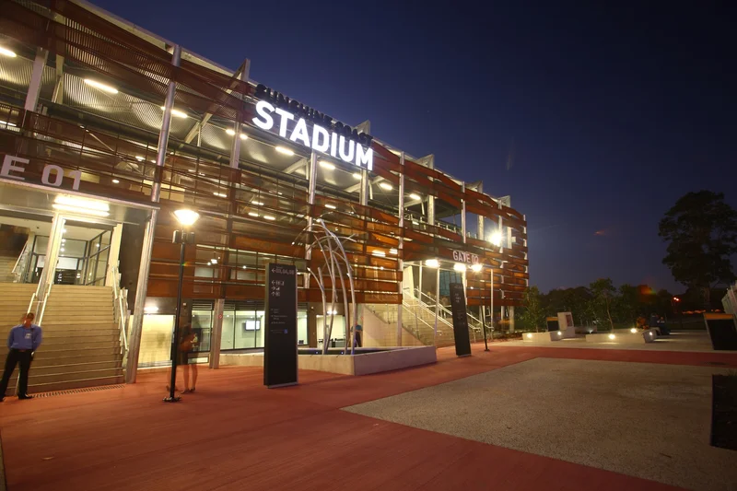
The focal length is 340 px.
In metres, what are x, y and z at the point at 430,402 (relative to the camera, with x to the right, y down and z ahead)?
(1.34, 3.36, 7.22)

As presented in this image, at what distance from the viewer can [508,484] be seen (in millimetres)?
3592

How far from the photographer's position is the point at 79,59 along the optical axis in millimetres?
12367

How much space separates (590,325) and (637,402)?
1414 inches

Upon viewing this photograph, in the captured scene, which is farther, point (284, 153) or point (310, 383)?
point (284, 153)

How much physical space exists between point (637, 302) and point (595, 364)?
35.6 meters

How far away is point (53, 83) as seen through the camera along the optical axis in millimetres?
15578

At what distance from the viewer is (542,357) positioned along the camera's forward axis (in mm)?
14141

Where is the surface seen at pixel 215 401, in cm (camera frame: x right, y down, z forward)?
(-361, 366, 791)

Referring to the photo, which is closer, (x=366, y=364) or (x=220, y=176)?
(x=366, y=364)

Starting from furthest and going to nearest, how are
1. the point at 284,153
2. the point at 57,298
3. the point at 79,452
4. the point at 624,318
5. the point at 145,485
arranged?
the point at 624,318
the point at 284,153
the point at 57,298
the point at 79,452
the point at 145,485

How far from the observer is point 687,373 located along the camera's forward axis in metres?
9.44

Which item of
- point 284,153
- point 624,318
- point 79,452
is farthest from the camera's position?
point 624,318

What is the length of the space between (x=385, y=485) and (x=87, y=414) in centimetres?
675

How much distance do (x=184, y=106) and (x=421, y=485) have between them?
56.0ft

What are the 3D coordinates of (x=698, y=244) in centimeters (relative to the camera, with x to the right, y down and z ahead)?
(4355, -12, 4434)

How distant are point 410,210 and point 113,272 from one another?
78.9 feet

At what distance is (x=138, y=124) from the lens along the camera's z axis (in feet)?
62.3

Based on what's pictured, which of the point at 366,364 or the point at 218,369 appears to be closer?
the point at 366,364

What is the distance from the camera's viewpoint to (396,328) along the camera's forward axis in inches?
834

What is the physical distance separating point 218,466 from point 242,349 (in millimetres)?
18221

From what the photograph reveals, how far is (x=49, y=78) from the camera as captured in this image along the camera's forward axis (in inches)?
599

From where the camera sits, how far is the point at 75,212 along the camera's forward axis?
44.6 ft
